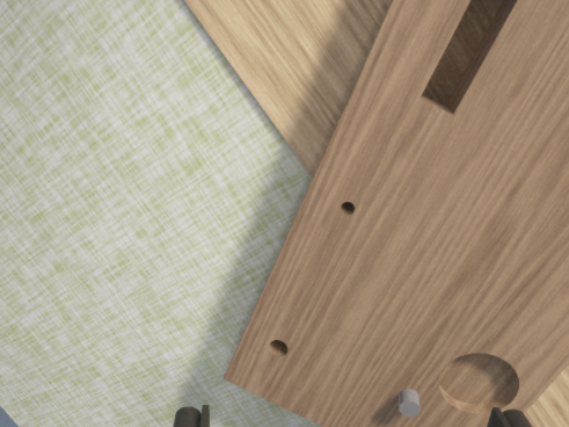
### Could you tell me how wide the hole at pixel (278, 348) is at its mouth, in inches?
about 0.3 in

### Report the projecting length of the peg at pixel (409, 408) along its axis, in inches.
about 0.3 in

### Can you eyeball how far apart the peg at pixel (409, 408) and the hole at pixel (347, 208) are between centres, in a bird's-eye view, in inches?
about 3.2 in

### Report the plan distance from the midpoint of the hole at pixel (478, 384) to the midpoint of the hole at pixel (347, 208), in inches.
about 3.3 in

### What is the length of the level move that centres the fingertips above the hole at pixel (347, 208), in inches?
about 1.8 in

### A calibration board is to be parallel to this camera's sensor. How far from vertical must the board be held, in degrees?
about 68°

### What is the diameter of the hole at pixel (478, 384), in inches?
about 1.1 in

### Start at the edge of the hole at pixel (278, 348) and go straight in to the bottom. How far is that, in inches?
about 0.4 in

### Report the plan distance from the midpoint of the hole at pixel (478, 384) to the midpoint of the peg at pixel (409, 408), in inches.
about 1.0 in

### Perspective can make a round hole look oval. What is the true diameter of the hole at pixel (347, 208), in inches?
about 0.2 in

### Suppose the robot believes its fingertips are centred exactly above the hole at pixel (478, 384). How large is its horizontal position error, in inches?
about 2.0 in

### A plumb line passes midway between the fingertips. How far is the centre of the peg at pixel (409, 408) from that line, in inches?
about 1.5 in

